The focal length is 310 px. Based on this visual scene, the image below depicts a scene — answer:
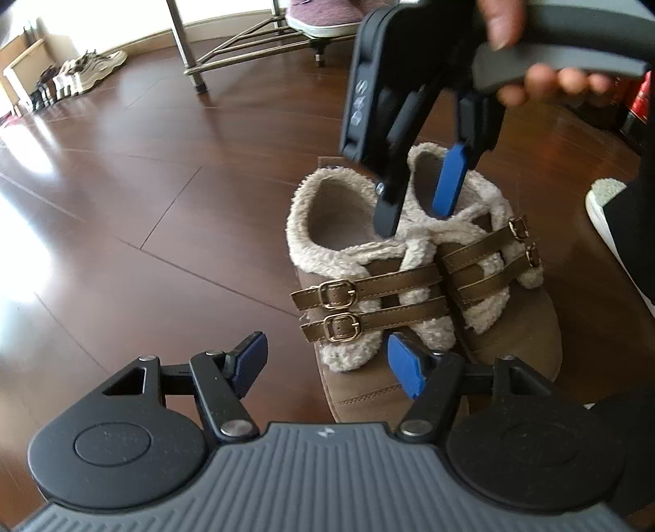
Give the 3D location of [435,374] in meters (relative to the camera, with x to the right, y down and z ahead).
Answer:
(0.032, 0.032, 0.084)

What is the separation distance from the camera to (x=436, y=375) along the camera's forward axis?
8.4 cm

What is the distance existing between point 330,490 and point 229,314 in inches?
10.42

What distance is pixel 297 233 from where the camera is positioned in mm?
205

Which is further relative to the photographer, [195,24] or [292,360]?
[195,24]

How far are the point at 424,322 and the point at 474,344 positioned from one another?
4.7 centimetres

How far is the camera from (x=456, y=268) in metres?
0.184

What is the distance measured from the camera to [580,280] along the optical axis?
0.885ft

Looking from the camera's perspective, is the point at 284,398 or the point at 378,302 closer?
the point at 378,302

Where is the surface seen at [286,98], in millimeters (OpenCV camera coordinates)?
(-71, -288, 465)

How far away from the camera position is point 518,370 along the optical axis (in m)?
0.080

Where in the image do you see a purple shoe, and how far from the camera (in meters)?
(319, 16), 0.430 meters

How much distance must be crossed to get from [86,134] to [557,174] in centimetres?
99.1

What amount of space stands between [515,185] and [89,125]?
946 millimetres

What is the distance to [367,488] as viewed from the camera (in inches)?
1.73

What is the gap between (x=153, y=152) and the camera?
0.436 m

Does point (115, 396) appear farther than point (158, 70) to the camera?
No

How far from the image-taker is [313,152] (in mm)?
388
